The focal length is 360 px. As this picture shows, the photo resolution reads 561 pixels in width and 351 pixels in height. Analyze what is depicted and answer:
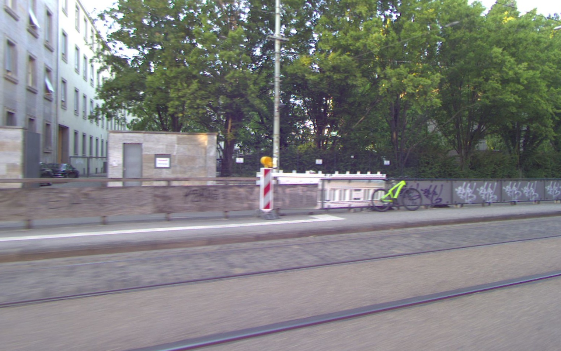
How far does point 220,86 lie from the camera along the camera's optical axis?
1987 centimetres

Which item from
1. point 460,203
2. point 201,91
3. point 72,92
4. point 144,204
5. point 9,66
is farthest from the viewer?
point 72,92

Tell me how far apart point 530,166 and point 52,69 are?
40330 mm

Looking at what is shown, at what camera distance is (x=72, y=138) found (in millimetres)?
35768

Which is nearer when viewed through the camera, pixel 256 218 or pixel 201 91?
pixel 256 218

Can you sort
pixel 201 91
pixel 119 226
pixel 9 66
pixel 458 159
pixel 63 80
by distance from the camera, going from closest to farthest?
pixel 119 226, pixel 201 91, pixel 9 66, pixel 458 159, pixel 63 80

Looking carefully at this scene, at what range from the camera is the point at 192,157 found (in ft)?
66.0

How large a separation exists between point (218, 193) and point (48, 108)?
26.9 meters

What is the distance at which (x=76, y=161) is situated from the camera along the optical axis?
3750 centimetres

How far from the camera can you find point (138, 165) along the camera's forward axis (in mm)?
19403

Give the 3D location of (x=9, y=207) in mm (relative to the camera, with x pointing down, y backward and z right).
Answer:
(614, -7104, -5458)

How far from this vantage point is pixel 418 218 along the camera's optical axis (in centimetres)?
939

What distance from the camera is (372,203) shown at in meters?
11.1

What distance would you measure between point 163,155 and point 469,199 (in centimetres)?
1486

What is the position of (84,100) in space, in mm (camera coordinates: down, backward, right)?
(-8143, -40066, -22241)

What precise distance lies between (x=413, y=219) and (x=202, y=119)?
49.8 ft

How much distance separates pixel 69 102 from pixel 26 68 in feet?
31.6

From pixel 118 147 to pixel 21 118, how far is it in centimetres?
1043

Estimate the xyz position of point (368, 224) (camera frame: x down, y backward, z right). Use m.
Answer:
(1.10, -8.63, 2.05)

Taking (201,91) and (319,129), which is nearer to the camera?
(201,91)

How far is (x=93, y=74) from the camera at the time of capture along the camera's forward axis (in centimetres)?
4431

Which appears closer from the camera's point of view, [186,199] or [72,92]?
[186,199]

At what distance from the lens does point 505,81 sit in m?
21.8
